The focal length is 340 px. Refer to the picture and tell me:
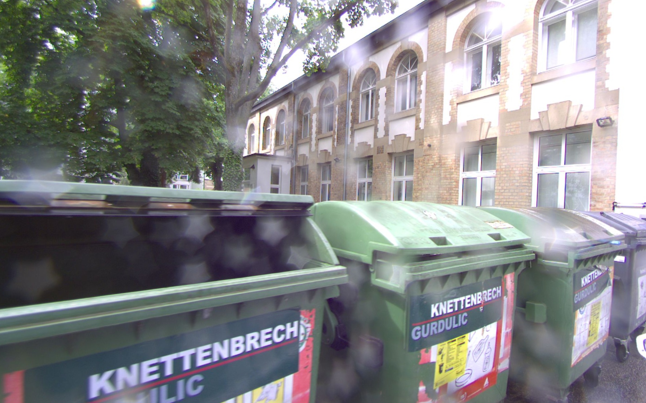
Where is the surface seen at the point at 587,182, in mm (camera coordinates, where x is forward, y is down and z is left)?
(7314, -394, -5661)

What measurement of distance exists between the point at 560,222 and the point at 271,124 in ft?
66.7

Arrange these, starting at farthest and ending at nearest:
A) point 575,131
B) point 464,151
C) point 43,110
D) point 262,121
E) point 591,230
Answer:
1. point 262,121
2. point 43,110
3. point 464,151
4. point 575,131
5. point 591,230

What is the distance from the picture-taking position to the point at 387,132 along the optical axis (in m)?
12.6

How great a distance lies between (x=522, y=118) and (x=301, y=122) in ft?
39.7

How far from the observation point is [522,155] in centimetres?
848

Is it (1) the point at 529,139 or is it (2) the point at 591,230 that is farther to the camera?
(1) the point at 529,139

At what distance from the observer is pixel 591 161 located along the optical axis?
7.25 m

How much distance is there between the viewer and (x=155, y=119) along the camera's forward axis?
12228 millimetres

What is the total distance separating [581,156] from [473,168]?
2.66 metres

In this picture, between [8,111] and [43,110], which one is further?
[43,110]

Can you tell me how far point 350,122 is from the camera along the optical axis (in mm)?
14439

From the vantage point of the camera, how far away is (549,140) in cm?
863

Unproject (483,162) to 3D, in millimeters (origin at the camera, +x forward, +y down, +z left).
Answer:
(10094, -1121, -4749)

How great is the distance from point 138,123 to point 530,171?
1281 centimetres

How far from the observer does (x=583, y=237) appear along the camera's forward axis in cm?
223

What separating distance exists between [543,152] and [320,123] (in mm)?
10279

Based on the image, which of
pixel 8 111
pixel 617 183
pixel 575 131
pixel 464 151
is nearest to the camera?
pixel 617 183

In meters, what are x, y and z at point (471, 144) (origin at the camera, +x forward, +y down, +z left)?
(10.40, -1.67, -4.53)

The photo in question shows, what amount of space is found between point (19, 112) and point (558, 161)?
1658 cm

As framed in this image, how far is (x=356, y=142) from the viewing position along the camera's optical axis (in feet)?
45.6

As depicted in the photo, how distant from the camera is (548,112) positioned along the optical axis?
26.1 feet
